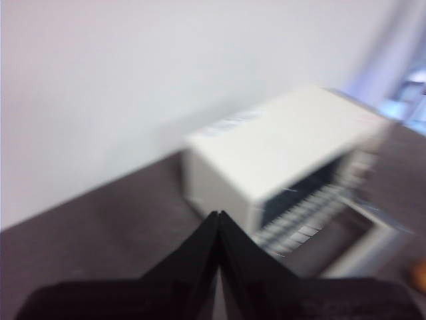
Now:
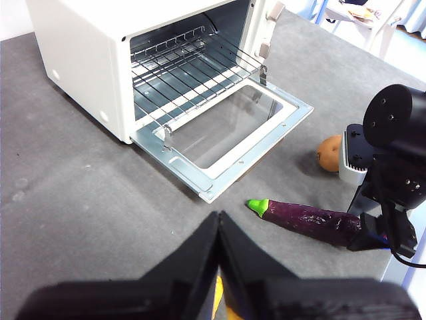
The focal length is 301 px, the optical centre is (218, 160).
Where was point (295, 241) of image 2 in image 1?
out of view
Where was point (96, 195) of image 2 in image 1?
hidden
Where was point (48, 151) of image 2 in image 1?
hidden
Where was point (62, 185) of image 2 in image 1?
hidden
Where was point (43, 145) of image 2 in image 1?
hidden
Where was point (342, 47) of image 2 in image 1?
out of view
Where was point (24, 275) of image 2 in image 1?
out of view
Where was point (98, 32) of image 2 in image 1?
[245, 197]
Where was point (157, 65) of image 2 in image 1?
hidden
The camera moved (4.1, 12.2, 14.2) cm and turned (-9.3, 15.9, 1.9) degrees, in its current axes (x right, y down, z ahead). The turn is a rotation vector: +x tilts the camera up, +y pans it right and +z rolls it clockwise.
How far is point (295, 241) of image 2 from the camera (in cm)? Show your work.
In image 1: out of view, so can't triangulate
Depth by eye ≈ 43.0 cm
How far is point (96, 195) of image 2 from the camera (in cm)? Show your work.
In image 1: hidden, so can't triangulate
Depth by eye ≈ 42.2 cm
